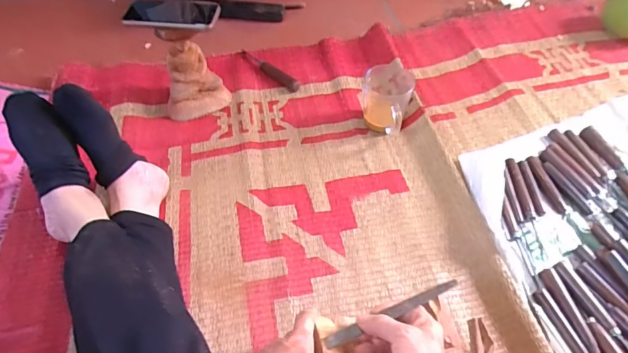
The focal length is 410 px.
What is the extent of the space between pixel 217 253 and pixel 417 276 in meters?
0.299

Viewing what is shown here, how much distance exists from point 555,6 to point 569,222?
0.635 meters

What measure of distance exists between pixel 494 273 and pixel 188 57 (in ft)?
2.007

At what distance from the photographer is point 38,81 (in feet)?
2.566

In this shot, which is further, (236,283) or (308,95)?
(308,95)

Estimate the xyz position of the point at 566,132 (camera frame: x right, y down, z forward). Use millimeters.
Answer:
(458, -79, 747)

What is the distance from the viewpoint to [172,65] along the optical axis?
732 millimetres

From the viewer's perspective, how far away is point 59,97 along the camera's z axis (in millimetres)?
565

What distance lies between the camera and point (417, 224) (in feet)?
2.142

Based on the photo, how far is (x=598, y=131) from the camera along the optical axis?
760mm

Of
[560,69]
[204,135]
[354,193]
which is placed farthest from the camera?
[560,69]

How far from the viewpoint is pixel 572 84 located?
849mm

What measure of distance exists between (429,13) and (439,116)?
1.083 ft

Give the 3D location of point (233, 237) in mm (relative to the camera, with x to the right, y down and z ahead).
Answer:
(-125, 94, 637)

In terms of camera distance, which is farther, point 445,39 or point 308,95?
point 445,39

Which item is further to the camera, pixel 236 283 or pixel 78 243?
pixel 236 283

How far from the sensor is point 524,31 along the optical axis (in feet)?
3.102

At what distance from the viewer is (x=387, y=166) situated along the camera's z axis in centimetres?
72.4

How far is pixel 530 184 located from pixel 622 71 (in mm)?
424

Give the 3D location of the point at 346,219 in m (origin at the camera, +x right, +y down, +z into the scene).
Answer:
(0.052, 0.069, 0.661)

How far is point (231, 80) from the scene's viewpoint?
2.716 ft

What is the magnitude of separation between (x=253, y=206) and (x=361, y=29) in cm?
51.6

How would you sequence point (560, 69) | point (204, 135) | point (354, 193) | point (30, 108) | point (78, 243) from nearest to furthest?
point (78, 243) < point (30, 108) < point (354, 193) < point (204, 135) < point (560, 69)
